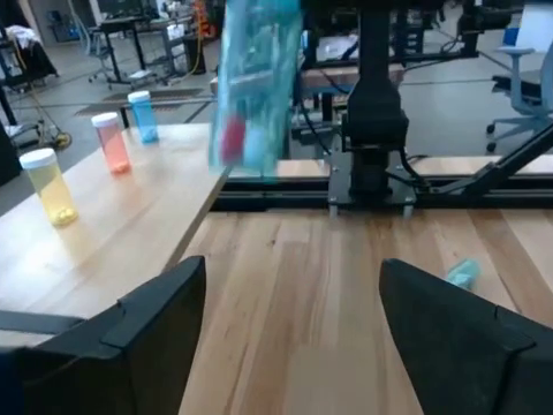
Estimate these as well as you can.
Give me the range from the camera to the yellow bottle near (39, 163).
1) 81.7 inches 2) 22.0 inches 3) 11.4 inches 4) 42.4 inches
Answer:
3
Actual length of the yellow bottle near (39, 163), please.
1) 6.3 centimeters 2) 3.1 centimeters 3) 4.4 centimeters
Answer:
1
